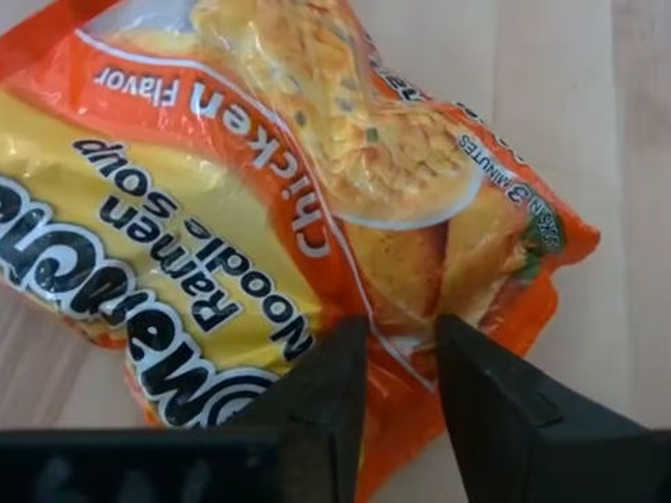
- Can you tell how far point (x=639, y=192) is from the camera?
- 14.0 centimeters
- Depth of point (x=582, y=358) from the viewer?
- 12.4 centimeters
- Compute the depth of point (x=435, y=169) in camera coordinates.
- 9.7 centimeters
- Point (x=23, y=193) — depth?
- 9.7 centimeters
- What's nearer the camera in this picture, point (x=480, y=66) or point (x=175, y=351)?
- point (x=175, y=351)
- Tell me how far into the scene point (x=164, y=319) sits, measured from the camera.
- 9.3 centimeters
